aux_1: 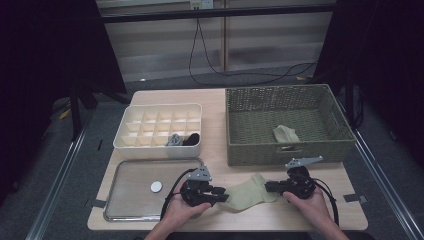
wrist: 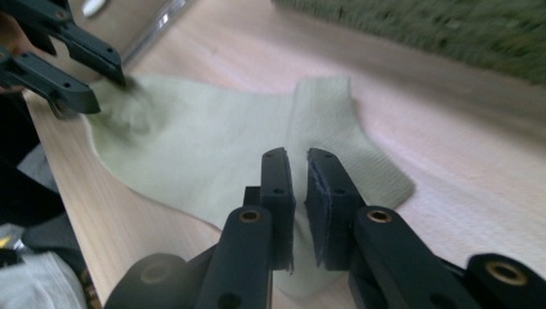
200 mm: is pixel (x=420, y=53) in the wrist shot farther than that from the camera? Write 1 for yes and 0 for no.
0
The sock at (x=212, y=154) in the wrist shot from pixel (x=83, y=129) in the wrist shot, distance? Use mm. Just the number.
137
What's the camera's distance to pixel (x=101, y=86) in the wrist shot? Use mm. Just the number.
203
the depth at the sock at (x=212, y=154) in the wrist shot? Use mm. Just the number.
158
